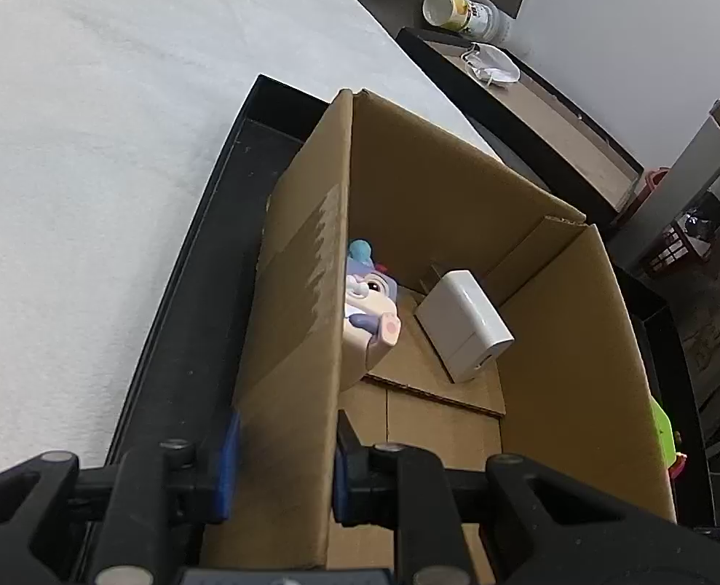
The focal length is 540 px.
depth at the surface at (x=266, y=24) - 47.1 centimeters
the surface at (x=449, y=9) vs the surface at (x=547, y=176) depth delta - 17.2 centimeters
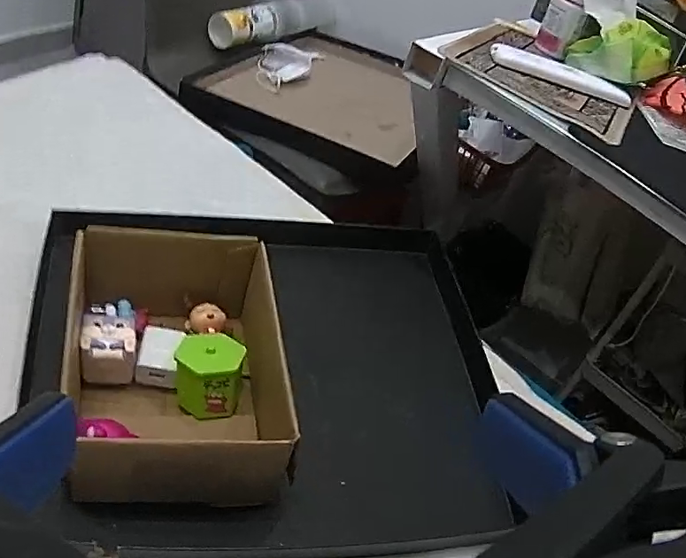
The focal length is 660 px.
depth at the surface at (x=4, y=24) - 166.1 centimeters
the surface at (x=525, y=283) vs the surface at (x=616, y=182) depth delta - 44.8 centimeters
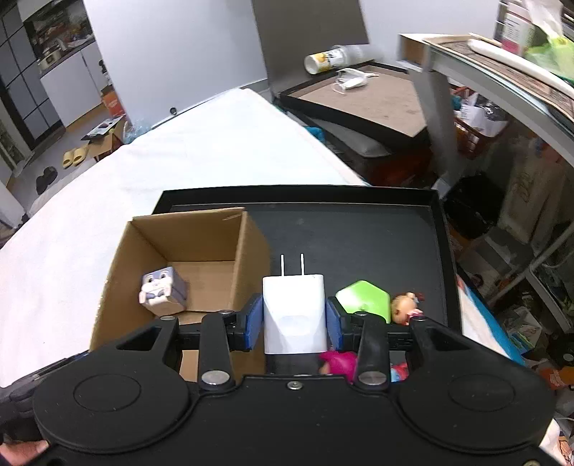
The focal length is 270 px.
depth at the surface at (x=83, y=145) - 157.3 centimeters
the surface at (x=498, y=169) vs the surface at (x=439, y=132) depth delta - 21.7 centimeters
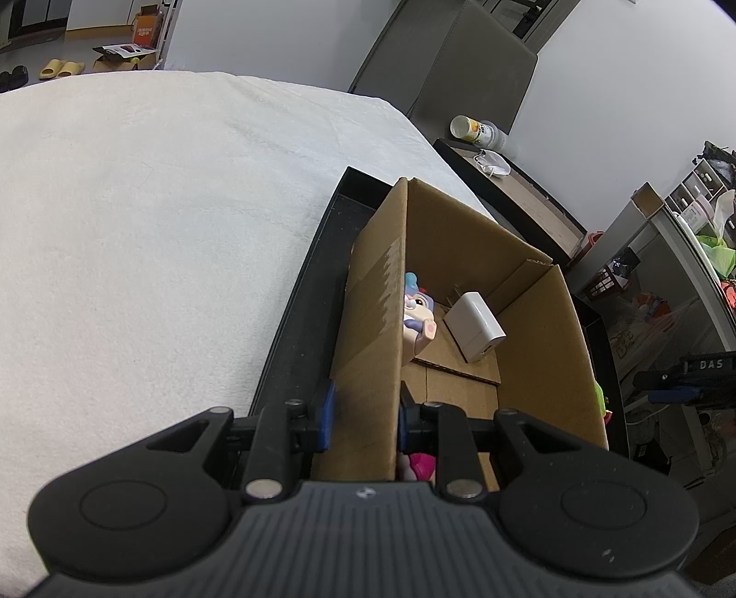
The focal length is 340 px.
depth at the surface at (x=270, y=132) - 38.2 centimeters
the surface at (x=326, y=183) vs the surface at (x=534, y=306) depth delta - 9.5 centimeters
